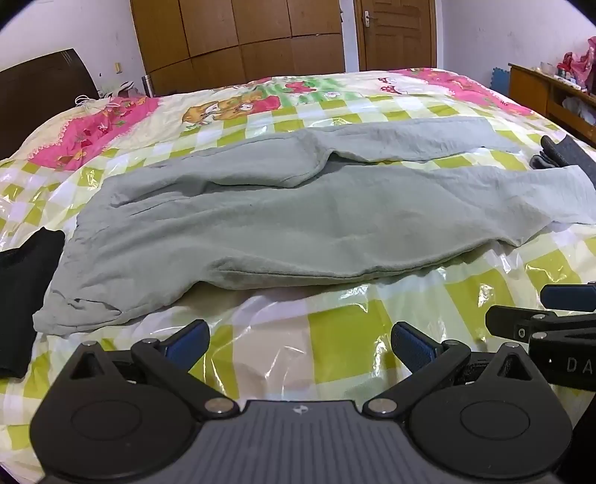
the spot at (115, 289) camera range (cm) = 22.9
the spot at (464, 95) vs the spot at (249, 385) nearer = spot at (249, 385)
range offset the spot at (483, 63) behind the spot at (92, 111) (cm) = 68.5
range to the spot at (264, 366) (cm) = 17.2
the spot at (115, 289) to the spot at (264, 366) dist (cm) = 17.4
the spot at (483, 63)–the spot at (92, 111) distance (cm) = 273.0
depth of the spot at (242, 392) (cm) = 16.1
